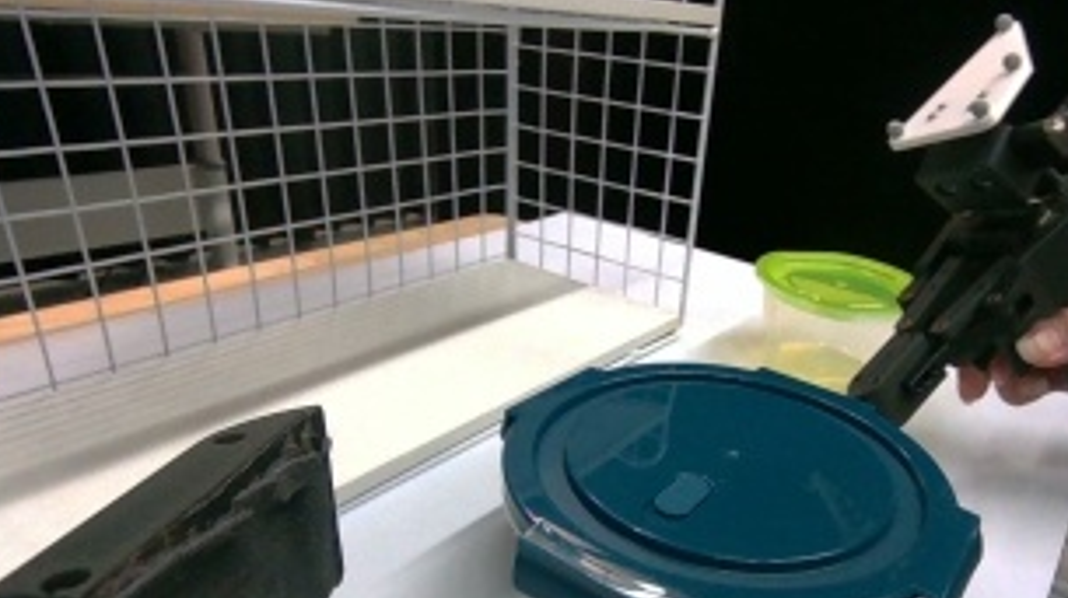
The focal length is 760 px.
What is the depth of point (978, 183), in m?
0.31
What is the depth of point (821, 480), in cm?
25.3
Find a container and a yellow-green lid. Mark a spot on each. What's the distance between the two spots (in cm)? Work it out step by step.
Container: pixel (747, 529), depth ≈ 22.5 cm
Yellow-green lid: pixel (842, 285), depth ≈ 45.8 cm
Gap in the image plane ≈ 14.4 cm
Depth gap = 45.8 − 22.5 = 23.3 cm
Distance = √(gap in the image plane² + depth gap²) = √(14.4² + 23.3²) = 27.4 cm
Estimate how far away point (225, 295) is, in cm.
46.8
